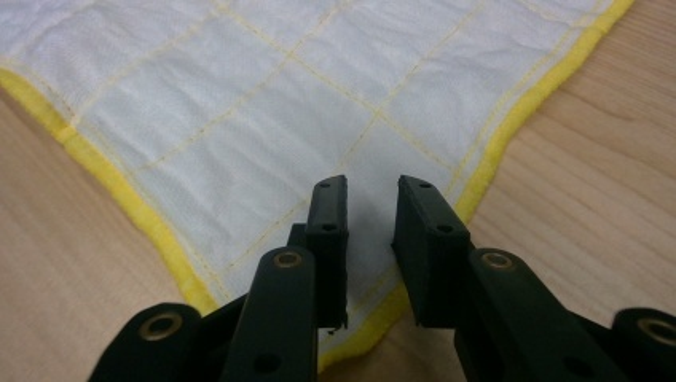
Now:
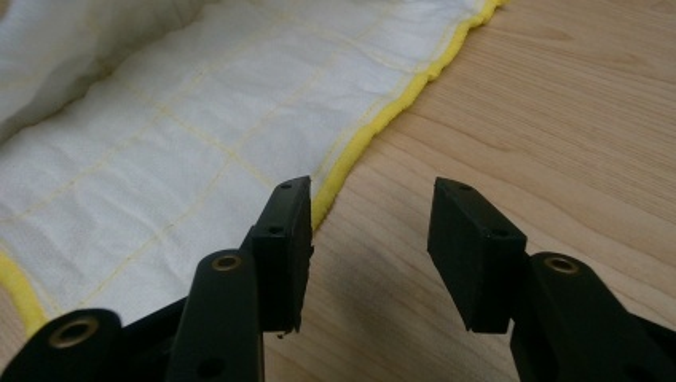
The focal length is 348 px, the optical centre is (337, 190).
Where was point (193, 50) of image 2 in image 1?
out of view
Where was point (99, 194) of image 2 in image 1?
[234, 147]
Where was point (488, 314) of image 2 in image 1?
on the gripper
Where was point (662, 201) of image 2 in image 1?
out of view
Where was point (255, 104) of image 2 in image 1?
[396, 54]
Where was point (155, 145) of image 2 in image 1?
[288, 95]
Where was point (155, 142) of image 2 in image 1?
[287, 92]
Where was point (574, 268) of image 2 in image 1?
on the gripper
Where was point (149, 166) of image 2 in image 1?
[284, 119]
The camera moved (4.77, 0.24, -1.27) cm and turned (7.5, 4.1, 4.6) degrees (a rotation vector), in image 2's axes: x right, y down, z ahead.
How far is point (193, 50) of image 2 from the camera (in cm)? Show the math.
Match in image 1: out of view, so can't triangulate
Estimated depth: about 18.2 cm
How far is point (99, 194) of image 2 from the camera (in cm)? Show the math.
Match in image 1: (234, 147)
Lens distortion: small
Corrected for the turn = (234, 147) rotated by (-7.5, -4.1, -4.6) degrees = (206, 202)
Disparity in x = 206 - 99 = 107 px
Pixels from centre = 206 - 337 = -131 px
Depth = (focal length * move right - pixels from centre * move ahead) / disparity = (348 * 4.77 - (-131) * (-1.27)) / 107 = (1659.96 - 166.37) / 107 = 1493.59 / 107 = 14.0 cm
